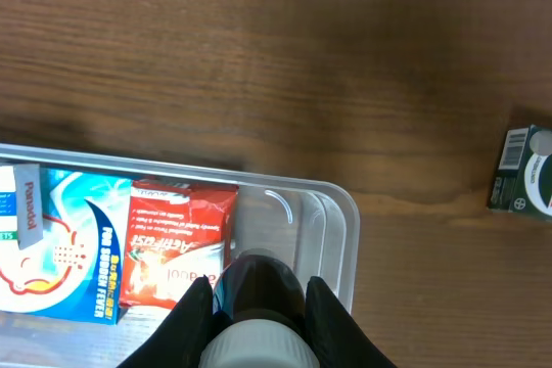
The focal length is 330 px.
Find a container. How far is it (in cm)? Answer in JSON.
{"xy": [296, 214], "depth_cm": 25.4}
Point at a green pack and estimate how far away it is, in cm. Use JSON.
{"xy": [542, 180], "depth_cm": 22.8}
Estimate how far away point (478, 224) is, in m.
0.260
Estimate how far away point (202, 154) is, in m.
0.250
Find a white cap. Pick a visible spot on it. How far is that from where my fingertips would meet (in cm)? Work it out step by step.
Where the fingertips would meet: at (260, 304), depth ≈ 9.5 cm
White cap: at (258, 343), depth ≈ 6.6 cm
Ahead = object depth - fingertip depth = 6.6 - 9.5 = -2.9 cm
Right of the fingertips ≈ 0.0 cm
Down from the fingertips ≈ -0.2 cm
Distance = sqrt(ahead^2 + right^2 + down^2) = sqrt((-2.9)^2 + 0.0^2 + (-0.2)^2) = 2.9 cm
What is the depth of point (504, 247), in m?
0.262
